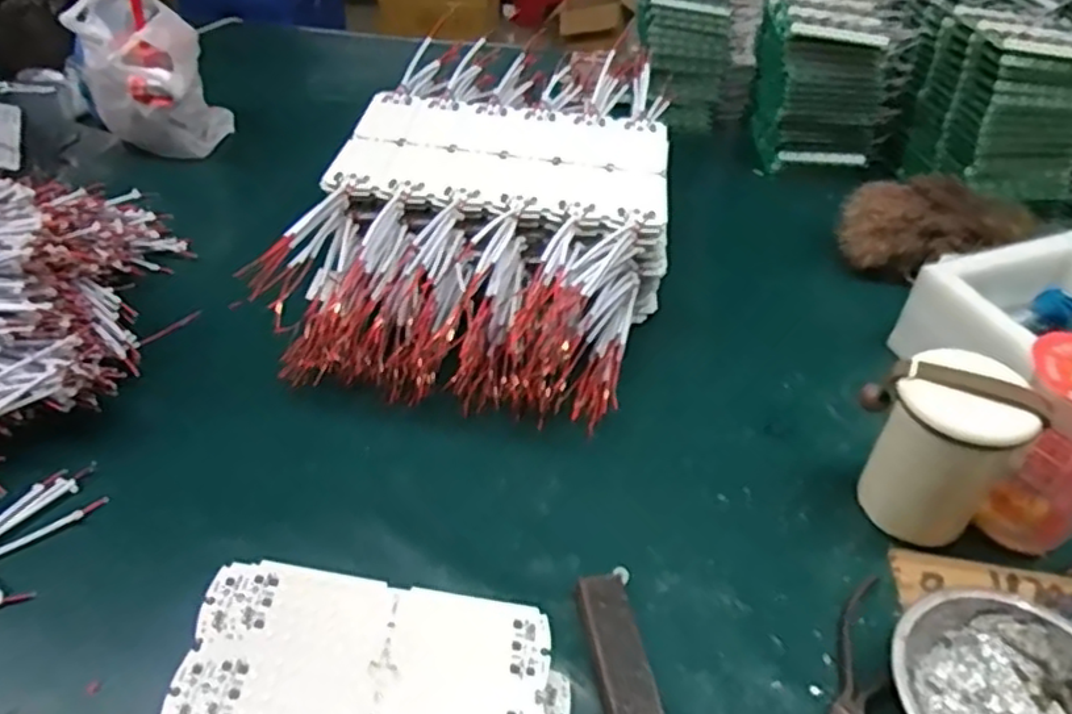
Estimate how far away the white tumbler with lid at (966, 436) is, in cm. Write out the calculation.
Edges: (945, 348), (945, 546)
Physical size: about 13.3 cm
Size in the image = 546 - 348 = 198 px
Focal length: about 740 px
Depth = focal length * physical size / size in the image = 740 * 13.3 / 198 = 49.7 cm
